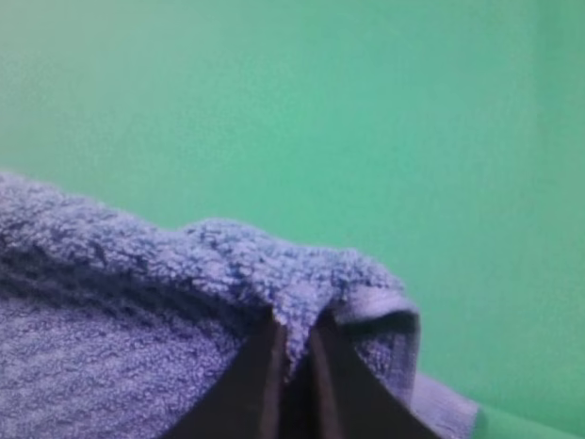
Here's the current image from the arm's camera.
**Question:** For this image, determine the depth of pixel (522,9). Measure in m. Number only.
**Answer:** 0.228

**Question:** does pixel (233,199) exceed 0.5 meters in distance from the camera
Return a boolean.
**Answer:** false

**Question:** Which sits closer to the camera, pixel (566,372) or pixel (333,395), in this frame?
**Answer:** pixel (333,395)

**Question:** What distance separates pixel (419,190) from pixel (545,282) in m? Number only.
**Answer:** 0.061

